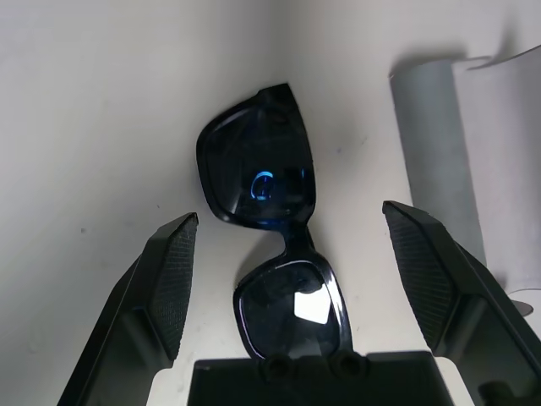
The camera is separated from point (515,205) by 23.2 cm.
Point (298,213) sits 17.1 cm from the camera.
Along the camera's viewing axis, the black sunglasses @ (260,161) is 17.0 cm out.
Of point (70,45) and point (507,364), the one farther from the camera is point (70,45).
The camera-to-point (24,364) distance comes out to 15.4 cm.
